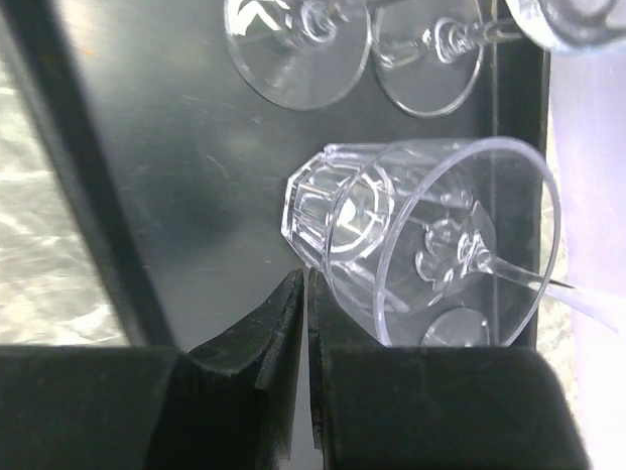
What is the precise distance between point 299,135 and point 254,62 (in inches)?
1.45

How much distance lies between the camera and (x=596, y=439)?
430mm

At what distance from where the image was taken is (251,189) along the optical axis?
179 mm

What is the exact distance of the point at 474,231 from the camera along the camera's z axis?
9.75 inches

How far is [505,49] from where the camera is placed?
21.7 centimetres

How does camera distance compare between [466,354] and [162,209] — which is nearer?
[466,354]

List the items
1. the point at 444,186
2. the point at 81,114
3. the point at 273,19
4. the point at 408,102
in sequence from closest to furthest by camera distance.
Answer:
1. the point at 81,114
2. the point at 273,19
3. the point at 408,102
4. the point at 444,186

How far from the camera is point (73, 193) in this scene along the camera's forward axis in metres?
0.142

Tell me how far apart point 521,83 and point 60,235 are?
0.241m

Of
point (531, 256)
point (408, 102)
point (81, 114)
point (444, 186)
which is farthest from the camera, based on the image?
point (531, 256)

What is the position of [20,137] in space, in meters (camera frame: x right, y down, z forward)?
(-0.101, -0.033, 0.136)

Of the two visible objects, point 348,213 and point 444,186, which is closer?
point 348,213

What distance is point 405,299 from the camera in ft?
0.787

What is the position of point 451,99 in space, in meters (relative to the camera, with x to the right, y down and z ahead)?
(0.076, -0.075, 0.215)

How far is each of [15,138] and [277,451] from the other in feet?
0.441

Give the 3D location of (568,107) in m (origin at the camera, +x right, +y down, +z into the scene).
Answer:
(0.167, -0.083, 0.253)

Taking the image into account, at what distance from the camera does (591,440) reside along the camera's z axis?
0.438 m

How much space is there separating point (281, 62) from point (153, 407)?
0.162 metres

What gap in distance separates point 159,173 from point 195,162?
0.048 ft

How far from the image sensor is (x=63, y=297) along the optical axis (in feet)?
0.513

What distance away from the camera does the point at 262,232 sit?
18.7cm

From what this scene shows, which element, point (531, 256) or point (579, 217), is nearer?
point (531, 256)

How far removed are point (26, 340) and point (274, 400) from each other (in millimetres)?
140
